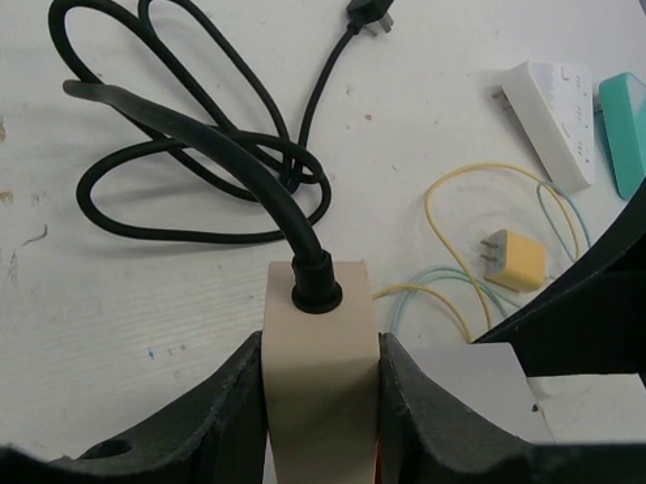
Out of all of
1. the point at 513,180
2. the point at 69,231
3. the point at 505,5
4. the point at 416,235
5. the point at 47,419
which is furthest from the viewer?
the point at 505,5

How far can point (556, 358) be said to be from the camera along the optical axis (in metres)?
0.206

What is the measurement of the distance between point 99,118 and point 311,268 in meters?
0.260

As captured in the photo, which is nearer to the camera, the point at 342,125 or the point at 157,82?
the point at 157,82

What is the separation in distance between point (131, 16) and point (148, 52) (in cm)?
2.8

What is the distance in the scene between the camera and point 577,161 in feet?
1.530

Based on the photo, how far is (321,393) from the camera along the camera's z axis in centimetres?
12.1

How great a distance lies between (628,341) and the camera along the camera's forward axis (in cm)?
19.8

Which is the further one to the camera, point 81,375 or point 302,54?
point 302,54

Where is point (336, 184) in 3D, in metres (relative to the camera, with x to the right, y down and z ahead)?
(0.010, -0.043, 0.385)

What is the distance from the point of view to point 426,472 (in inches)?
2.57

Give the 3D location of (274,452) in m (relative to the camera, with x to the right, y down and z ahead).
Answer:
(-0.013, 0.055, 0.132)

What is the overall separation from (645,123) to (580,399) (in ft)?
1.033

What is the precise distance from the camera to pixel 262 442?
0.408 ft

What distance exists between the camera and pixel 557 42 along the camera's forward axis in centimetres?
57.6

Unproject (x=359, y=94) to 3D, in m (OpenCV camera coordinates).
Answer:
(0.031, -0.122, 0.423)

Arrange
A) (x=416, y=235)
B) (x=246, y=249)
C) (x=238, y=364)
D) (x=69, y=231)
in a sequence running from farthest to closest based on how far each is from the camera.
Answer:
(x=416, y=235)
(x=246, y=249)
(x=69, y=231)
(x=238, y=364)

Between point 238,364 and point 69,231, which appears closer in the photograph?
point 238,364

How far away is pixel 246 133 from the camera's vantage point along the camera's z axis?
0.342 meters

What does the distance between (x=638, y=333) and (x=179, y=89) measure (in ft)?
1.017

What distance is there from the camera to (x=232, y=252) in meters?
0.335

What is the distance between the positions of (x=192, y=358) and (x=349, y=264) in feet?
0.631

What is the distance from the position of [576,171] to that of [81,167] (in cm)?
41.5
